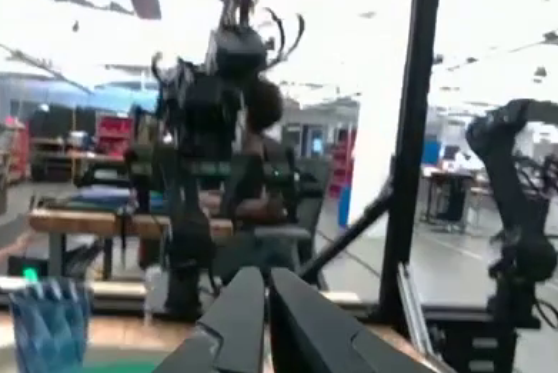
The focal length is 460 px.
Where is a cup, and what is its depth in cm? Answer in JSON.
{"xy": [50, 325], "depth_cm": 48.6}
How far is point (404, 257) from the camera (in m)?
0.783
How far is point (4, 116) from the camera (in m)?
5.385
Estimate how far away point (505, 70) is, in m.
4.846
